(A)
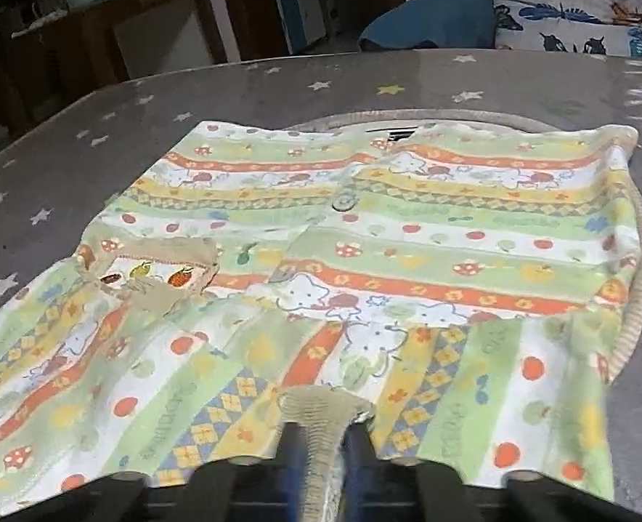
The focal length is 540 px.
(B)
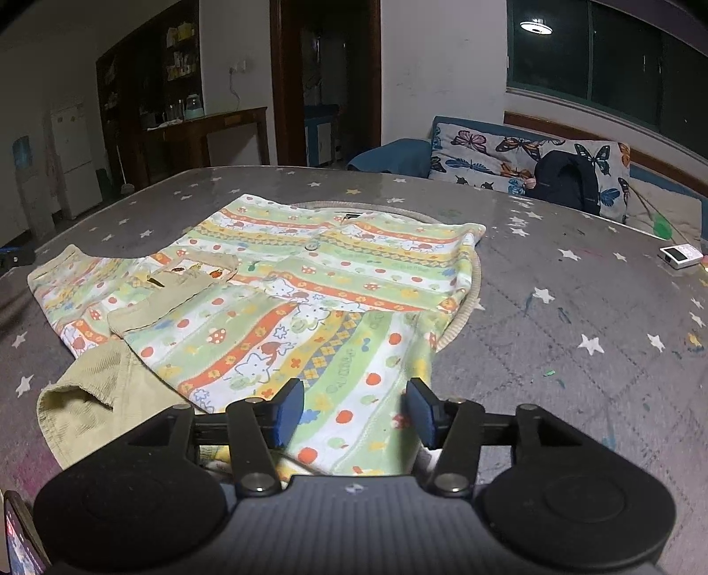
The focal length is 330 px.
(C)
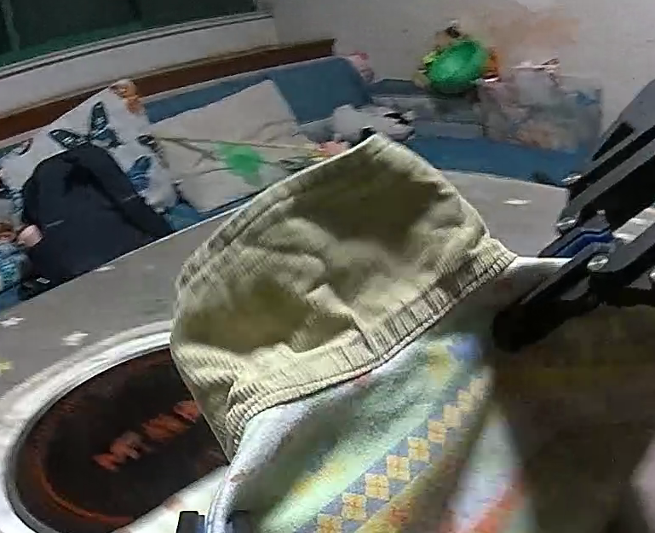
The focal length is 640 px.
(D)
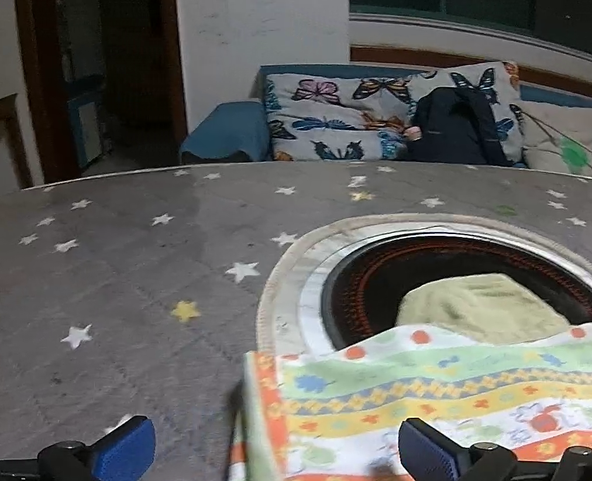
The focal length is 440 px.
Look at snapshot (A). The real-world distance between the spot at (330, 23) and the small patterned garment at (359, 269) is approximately 3.60 metres.
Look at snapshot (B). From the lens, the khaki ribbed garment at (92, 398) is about 0.15 metres away.
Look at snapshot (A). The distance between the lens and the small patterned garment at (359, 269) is 0.26 metres.
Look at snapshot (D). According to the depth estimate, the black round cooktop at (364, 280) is 0.32 metres from the camera.
